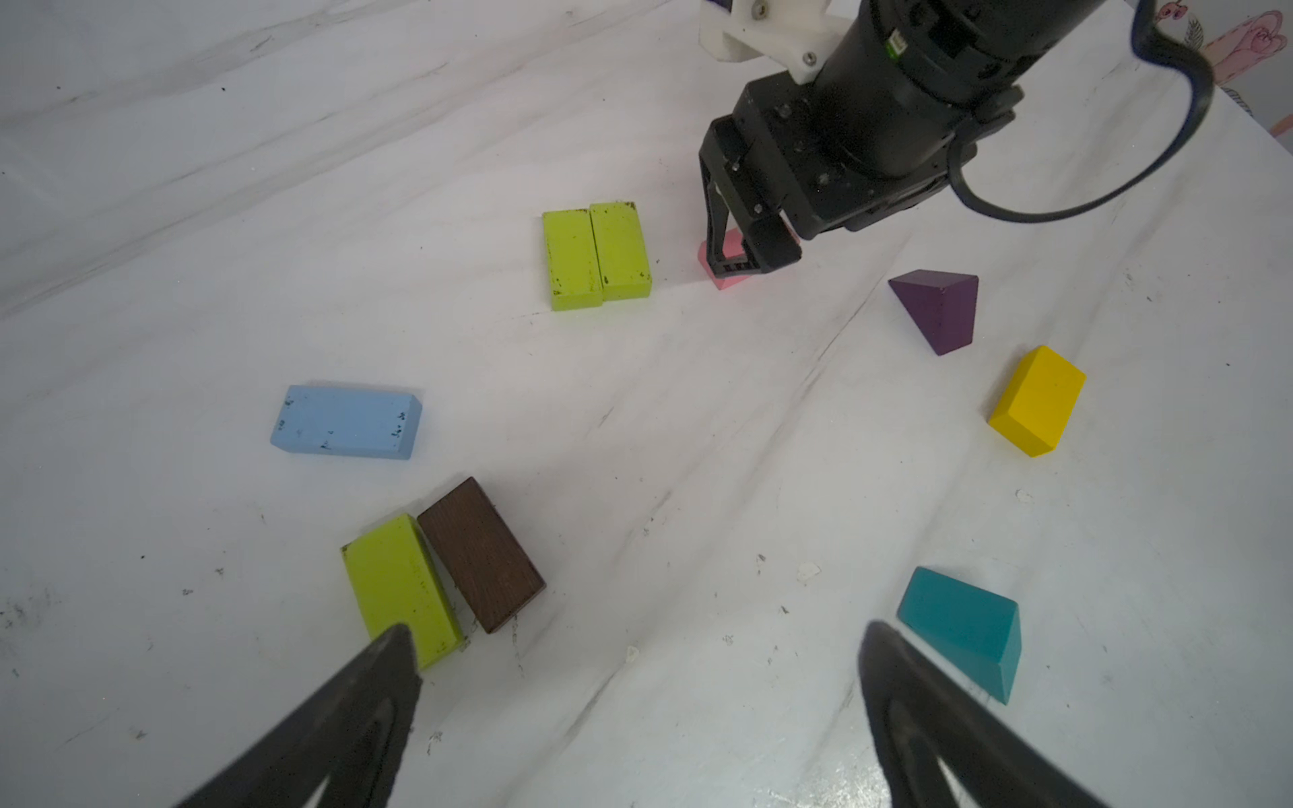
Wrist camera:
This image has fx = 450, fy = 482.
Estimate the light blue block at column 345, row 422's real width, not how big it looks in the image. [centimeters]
My estimate is 3.4cm.
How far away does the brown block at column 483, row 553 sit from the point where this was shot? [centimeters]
The camera is 20.5cm from the brown block at column 483, row 553.
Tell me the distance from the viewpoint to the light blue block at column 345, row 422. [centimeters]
I'd estimate 22.2cm.
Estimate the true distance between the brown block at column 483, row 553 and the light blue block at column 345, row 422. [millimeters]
93mm or so.
